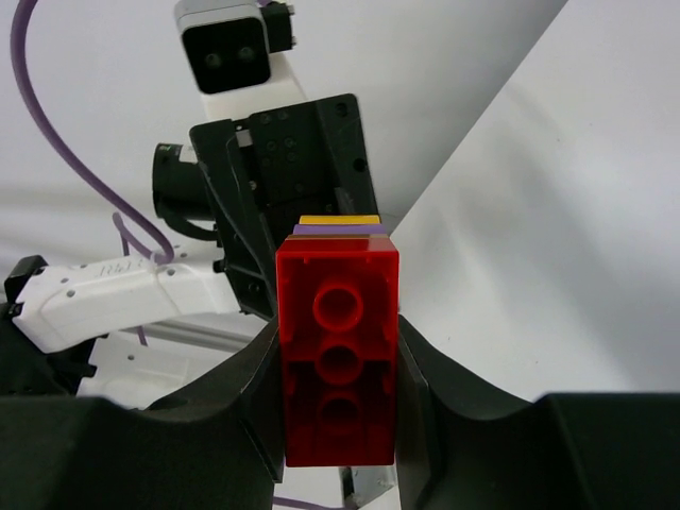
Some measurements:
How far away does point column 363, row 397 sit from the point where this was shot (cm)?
About 11.1 cm
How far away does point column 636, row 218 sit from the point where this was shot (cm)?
About 32.8 cm
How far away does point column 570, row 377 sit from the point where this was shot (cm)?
About 34.2 cm
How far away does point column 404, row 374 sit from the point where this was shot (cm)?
About 9.9 cm
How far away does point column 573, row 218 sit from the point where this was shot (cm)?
About 38.1 cm
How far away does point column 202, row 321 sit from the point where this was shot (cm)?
About 88.9 cm
